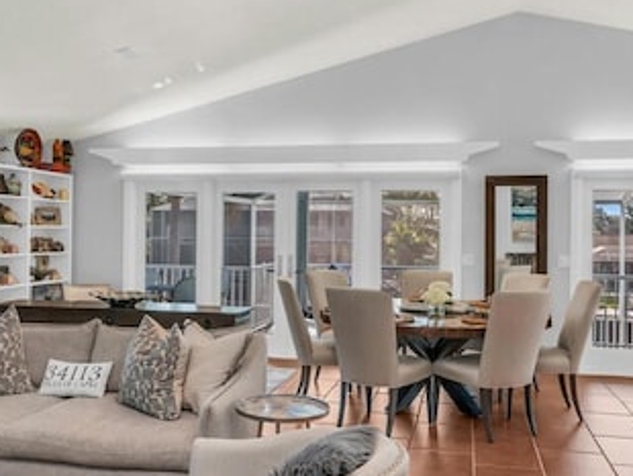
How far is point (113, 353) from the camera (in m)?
3.939
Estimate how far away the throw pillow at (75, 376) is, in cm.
378.9
